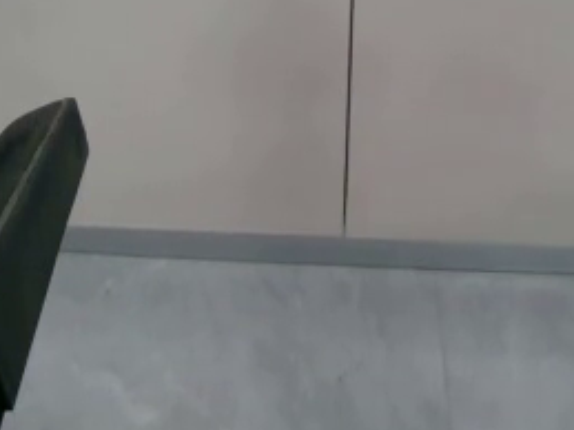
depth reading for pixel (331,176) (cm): 82.0
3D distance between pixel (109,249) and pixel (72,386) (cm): 19.8
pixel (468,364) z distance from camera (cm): 90.6
